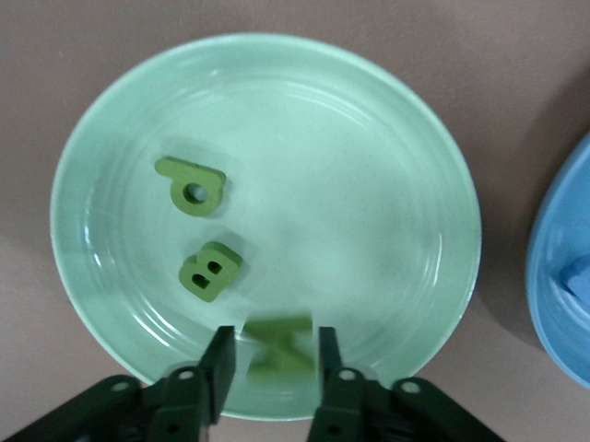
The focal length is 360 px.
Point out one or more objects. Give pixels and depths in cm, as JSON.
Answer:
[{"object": "blurred green letter", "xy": [277, 347], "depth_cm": 17.4}, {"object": "glossy green plate", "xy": [407, 138], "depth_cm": 15.1}, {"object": "P-shape", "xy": [190, 185], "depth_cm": 17.2}]

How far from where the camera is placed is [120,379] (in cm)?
11.0

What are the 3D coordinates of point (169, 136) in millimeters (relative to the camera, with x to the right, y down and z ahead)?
(-60, -41, 166)

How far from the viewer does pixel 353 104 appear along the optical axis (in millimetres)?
150

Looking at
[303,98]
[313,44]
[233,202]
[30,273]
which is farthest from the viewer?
[30,273]

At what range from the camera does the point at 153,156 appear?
0.170 m

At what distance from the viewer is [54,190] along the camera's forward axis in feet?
0.504

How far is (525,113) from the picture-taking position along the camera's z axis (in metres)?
0.163

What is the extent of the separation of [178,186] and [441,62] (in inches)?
5.17

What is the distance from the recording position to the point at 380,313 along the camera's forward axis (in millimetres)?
198

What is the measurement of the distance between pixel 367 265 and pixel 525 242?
0.084m

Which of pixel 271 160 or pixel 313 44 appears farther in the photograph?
pixel 271 160

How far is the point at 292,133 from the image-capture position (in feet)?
0.540

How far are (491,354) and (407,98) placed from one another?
0.554ft

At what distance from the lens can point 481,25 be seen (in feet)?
0.491

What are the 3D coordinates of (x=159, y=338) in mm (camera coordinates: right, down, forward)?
(-79, 65, 203)

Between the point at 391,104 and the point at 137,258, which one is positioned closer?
the point at 391,104

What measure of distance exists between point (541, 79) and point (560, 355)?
0.137 m
